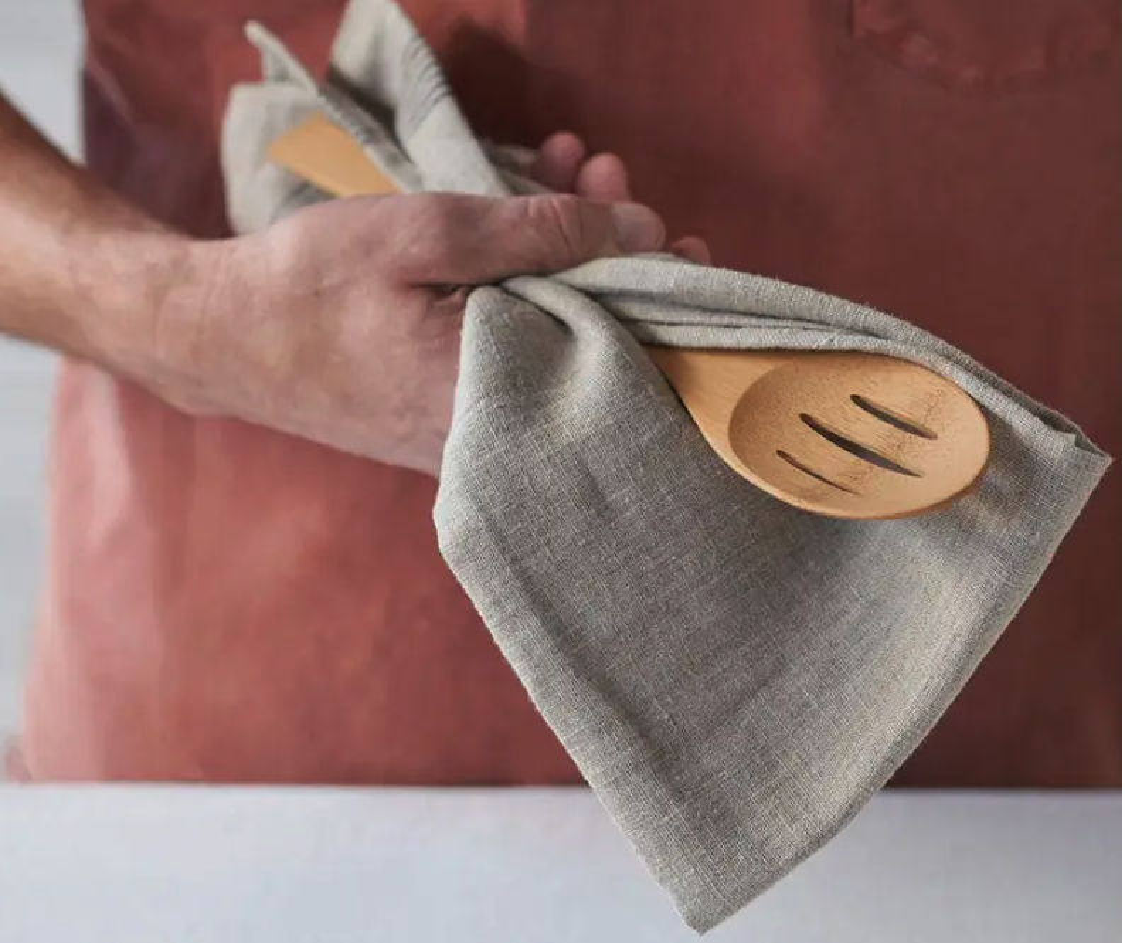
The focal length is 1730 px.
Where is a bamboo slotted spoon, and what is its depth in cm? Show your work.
Pixel: (774, 394)
Edge pixels: (269, 151), (967, 491)
Size in the image = sqrt((967 - 269)^2 + (491 - 151)^2) = 776 px
Physical size ≈ 28.0 cm
Depth = focal length * physical size / size in the image = 1730 * 28.0 / 776 = 62.4 cm
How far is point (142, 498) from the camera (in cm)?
88.0
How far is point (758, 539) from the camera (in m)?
0.650
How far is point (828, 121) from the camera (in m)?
0.809
